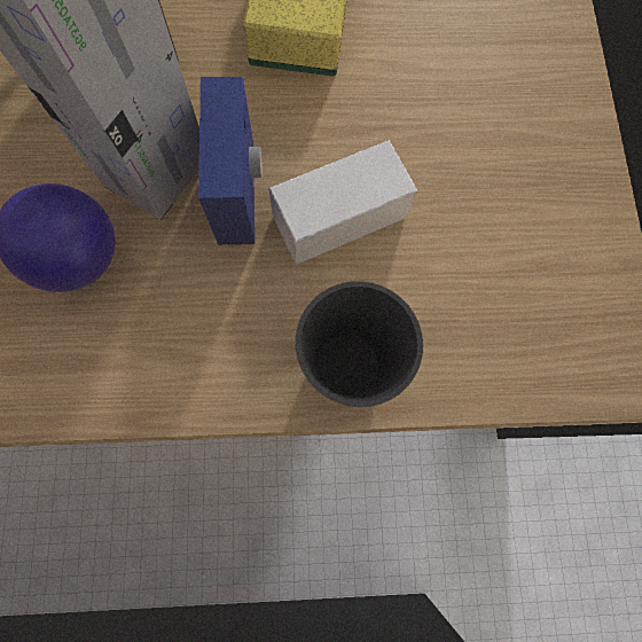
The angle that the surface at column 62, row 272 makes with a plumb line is 24 deg.
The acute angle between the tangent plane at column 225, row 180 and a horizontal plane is 0 deg.
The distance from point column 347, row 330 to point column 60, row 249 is 18 cm.
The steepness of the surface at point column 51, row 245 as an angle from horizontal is 36 deg.
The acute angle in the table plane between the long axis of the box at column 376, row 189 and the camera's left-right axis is 25 deg.
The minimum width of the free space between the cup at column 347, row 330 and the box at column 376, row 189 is 5 cm.
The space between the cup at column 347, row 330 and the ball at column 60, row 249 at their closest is 13 cm.
